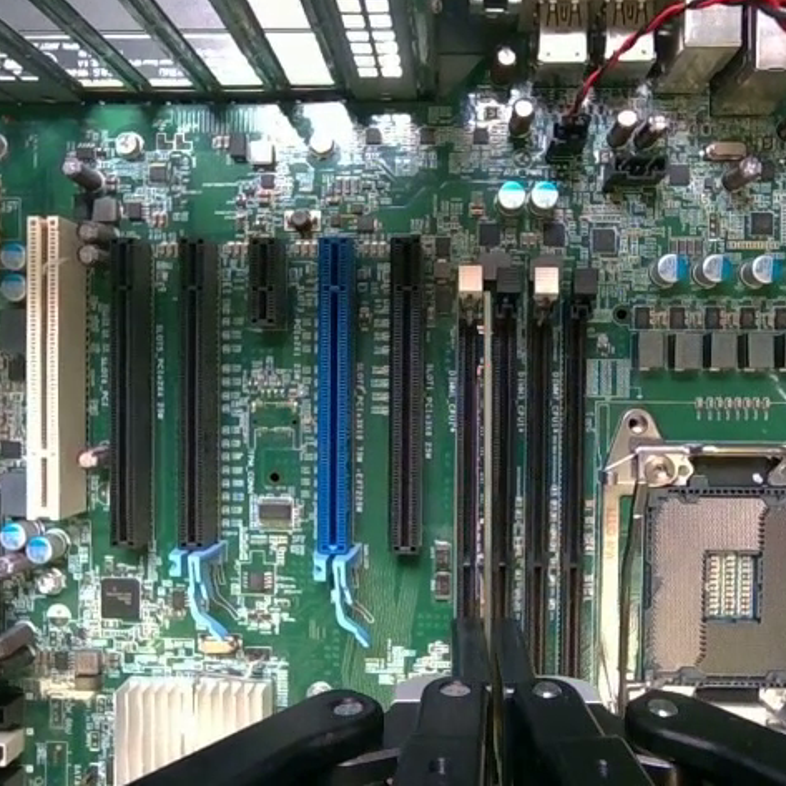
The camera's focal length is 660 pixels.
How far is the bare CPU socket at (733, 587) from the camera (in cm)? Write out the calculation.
Physical size ≈ 5.7 cm
Edge pixels: (732, 682), (735, 489)
Apparent size = sqrt((735 - 732)^2 + (682 - 489)^2) = 193 px
Distance = focal length * physical size / apparent size = 660 * 5.7 / 193 = 19.5 cm
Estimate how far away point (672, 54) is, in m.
0.171
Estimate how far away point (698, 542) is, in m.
0.191
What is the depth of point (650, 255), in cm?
19.1
